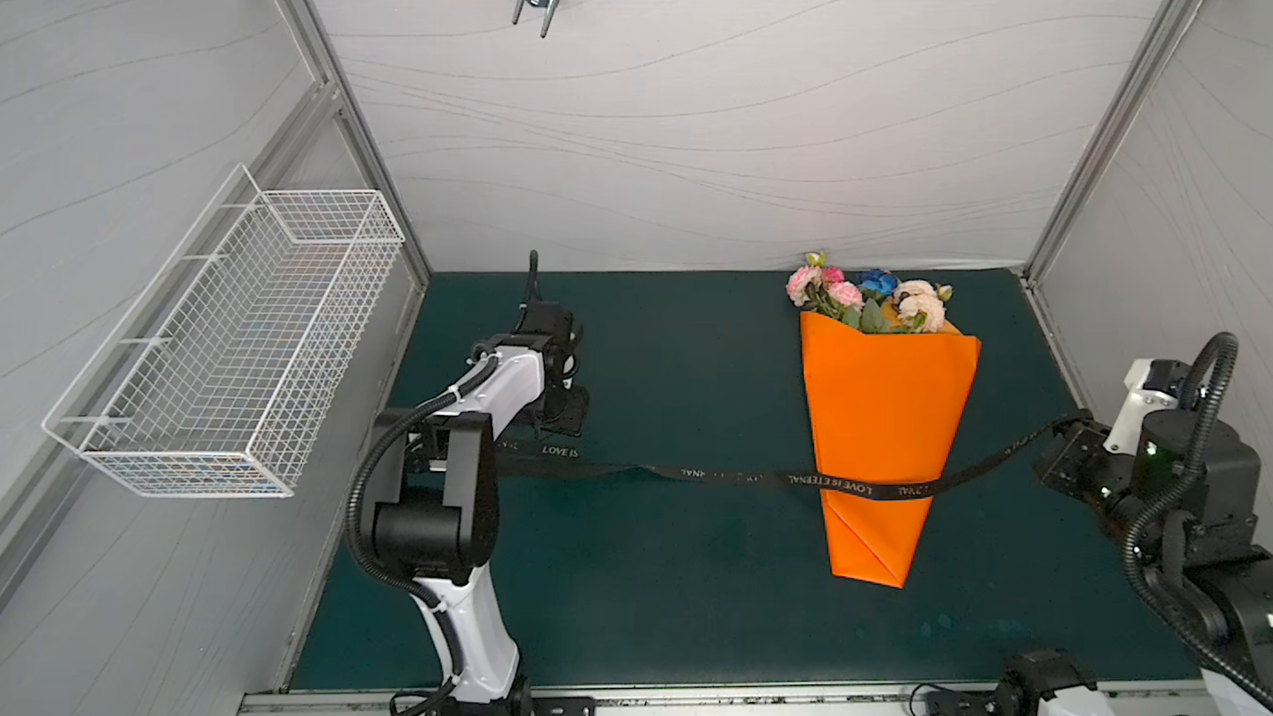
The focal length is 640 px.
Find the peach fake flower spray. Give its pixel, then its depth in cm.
(918, 306), 112.2 cm
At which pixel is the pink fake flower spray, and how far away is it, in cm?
(802, 284), 116.9 cm
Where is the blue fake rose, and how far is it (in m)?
(885, 283), 1.170 m
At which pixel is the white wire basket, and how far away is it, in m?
(226, 376), 0.696 m
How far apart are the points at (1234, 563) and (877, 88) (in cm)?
76.3
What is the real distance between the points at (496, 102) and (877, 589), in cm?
91.0
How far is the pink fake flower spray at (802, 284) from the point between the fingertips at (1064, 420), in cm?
56.9
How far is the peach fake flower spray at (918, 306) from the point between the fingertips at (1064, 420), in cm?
47.7
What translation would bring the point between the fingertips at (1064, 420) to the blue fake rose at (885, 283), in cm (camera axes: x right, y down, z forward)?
-4.6, -18.1, 50.5
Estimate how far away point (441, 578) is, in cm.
53.8
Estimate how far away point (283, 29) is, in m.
0.867
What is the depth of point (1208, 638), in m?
0.416
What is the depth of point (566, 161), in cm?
107.5
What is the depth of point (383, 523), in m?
0.511
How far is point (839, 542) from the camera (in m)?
0.893
